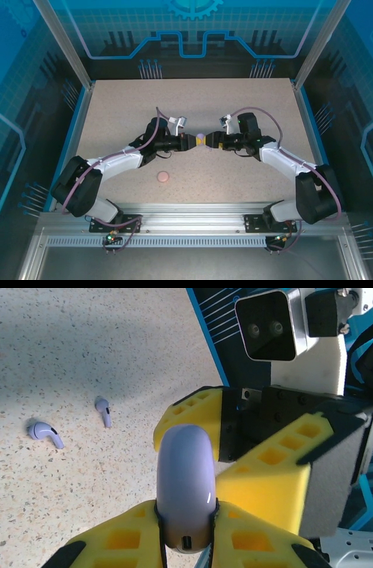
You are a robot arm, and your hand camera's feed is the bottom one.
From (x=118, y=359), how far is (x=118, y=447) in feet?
0.399

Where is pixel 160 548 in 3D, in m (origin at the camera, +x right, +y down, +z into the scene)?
(-0.008, 0.036, 0.070)

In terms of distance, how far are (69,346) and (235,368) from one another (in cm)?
48.3

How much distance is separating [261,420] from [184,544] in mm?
123

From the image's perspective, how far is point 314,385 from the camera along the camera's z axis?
155 millimetres

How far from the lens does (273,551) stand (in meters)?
0.066

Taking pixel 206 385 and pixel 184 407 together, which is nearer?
pixel 184 407

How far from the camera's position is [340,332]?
126 mm

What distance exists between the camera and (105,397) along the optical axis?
0.934 feet

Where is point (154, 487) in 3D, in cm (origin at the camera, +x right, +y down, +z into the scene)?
(-4.3, 7.9, 31.4)

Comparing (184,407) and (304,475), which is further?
(184,407)

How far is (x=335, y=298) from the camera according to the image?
0.117 m

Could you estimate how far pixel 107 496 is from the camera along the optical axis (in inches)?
9.89

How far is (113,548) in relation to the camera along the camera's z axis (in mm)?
69

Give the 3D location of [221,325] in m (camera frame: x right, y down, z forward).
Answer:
(0.096, -0.275, 0.635)

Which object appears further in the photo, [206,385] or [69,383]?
[206,385]

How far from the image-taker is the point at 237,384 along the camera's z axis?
0.669m

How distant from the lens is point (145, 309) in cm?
40.5

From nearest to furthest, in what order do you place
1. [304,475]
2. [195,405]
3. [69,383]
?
[304,475]
[195,405]
[69,383]

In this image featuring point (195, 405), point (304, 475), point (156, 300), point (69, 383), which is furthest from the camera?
point (156, 300)

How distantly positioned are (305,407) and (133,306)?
33.8 cm

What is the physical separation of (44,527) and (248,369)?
585 millimetres

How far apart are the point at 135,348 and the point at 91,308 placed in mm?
78
